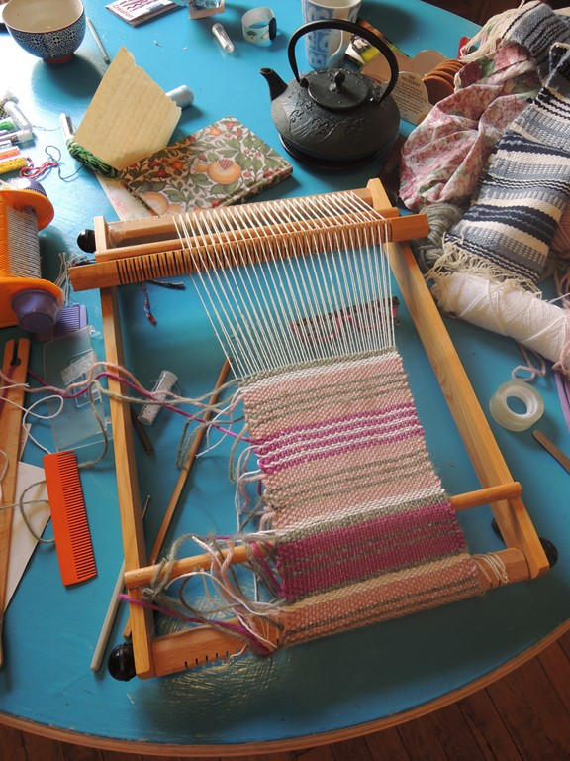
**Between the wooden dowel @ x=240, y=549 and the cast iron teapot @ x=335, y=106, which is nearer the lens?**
The wooden dowel

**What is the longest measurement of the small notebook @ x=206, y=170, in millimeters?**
Roughly 206 millimeters

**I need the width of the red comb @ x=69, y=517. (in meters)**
Roughly 0.035 meters

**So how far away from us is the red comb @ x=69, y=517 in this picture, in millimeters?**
Roughly 756 millimeters

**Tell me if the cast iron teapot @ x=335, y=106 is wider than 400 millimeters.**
No

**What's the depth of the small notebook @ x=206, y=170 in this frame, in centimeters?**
Roughly 100.0 centimeters

